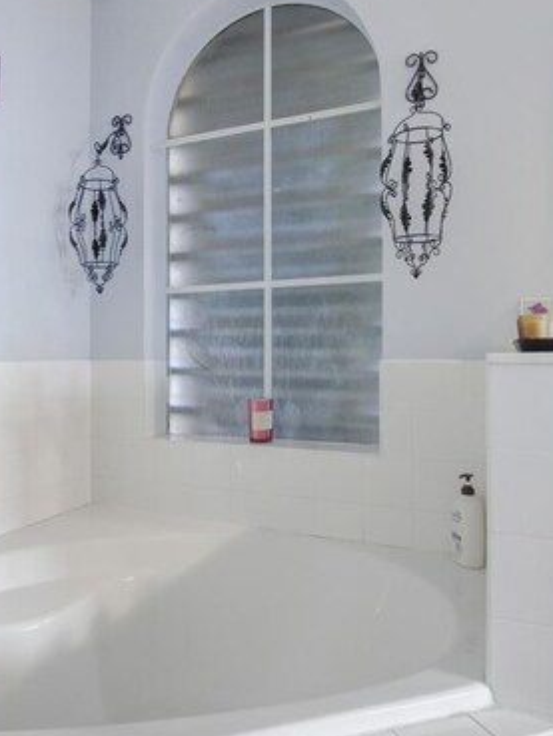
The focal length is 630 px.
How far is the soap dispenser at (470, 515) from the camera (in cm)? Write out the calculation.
Edges: (468, 472), (468, 568)
Real size ≈ 24.8 cm
Apparent size = 568 − 472 = 96 px
Depth = focal length × real size ÷ apparent size = 630 × 24.8 ÷ 96 = 162.8 cm
